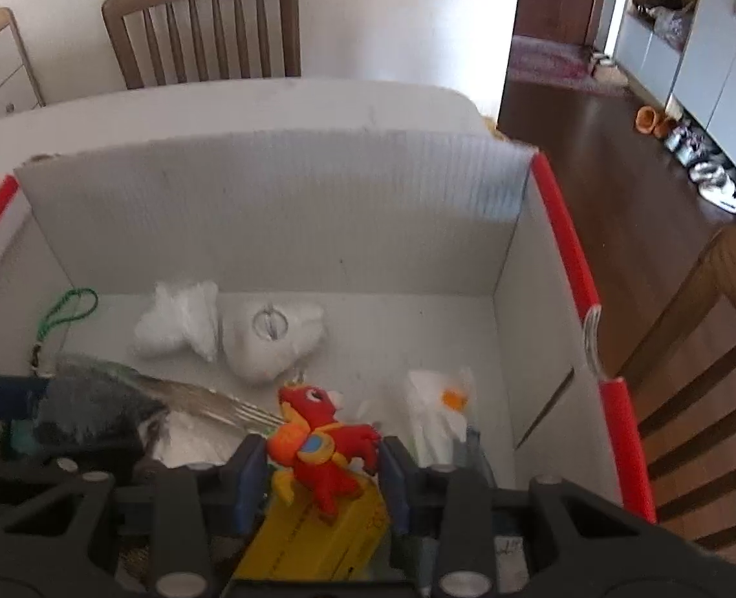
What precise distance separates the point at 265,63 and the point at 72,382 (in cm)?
108.0

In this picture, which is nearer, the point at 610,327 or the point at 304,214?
the point at 304,214

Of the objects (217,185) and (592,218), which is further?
(592,218)

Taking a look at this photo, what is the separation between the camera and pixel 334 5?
1.01 m

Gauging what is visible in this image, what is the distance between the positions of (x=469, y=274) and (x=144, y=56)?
110.0 centimetres

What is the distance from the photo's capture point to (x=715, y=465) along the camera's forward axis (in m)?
0.94

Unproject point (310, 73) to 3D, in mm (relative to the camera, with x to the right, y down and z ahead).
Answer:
(-140, -594, 1158)

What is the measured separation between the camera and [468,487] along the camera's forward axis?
0.288 feet

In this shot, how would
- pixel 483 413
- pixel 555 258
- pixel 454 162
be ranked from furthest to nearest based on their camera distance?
pixel 483 413
pixel 454 162
pixel 555 258

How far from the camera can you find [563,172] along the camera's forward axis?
1698 millimetres

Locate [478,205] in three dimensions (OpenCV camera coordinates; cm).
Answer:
(5.8, -4.8, 24.2)

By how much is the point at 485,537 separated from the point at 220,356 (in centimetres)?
21.9

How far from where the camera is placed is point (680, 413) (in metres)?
0.45

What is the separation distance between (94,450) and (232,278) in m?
0.15

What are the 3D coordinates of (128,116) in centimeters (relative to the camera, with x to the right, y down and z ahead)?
(-25.3, -20.3, 44.7)

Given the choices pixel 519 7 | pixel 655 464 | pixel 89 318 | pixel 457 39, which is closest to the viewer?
pixel 89 318

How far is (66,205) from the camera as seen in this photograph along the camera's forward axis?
230mm

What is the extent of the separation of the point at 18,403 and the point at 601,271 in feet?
4.95

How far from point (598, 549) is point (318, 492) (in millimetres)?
99

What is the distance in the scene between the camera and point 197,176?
22.8 centimetres

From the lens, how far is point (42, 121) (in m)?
0.46

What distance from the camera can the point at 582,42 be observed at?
2.52m

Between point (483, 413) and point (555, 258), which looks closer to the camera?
point (555, 258)
